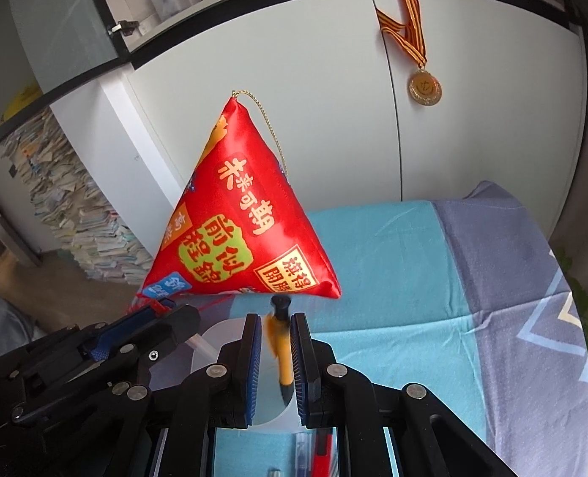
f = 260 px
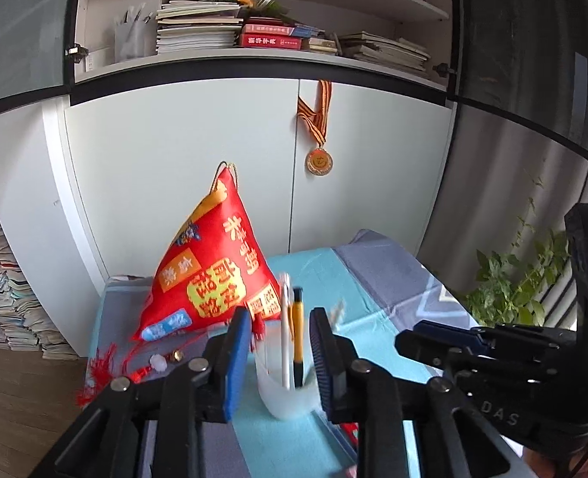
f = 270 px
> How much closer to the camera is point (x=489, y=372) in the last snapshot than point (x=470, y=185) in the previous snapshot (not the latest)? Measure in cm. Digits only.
40.6
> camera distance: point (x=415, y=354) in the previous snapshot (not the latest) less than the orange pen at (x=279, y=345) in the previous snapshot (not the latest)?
No.
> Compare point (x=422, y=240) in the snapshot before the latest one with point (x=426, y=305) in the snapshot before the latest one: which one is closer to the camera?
point (x=426, y=305) in the snapshot before the latest one
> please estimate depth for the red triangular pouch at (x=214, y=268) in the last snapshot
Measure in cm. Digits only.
26.5
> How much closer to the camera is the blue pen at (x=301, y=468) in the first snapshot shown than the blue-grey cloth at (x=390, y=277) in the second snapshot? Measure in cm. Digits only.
29.8
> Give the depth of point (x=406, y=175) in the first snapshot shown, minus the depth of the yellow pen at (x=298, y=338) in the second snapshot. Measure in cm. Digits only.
28.9
